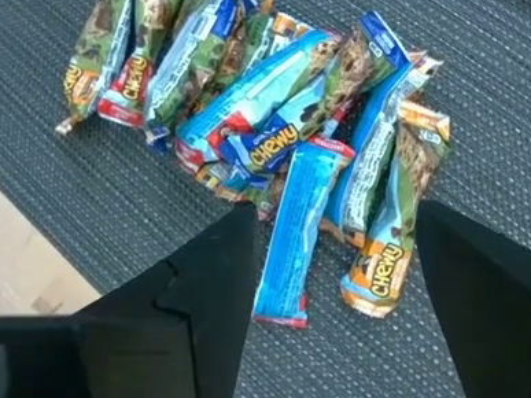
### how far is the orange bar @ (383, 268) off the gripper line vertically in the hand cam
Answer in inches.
4.3 inches down.

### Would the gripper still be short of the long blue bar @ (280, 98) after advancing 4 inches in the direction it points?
Yes.

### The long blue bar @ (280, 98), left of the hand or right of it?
Left.

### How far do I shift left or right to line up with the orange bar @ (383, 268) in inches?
1.5 inches right.

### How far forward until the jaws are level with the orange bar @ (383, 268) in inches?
5.4 inches.

